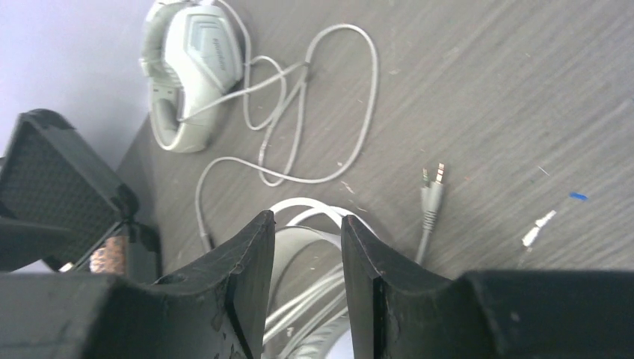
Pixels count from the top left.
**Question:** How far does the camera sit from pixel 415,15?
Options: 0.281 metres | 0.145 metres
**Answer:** 0.281 metres

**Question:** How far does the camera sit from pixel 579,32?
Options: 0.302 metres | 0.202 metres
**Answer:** 0.202 metres

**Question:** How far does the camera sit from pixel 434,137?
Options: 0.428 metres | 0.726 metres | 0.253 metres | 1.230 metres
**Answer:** 0.253 metres

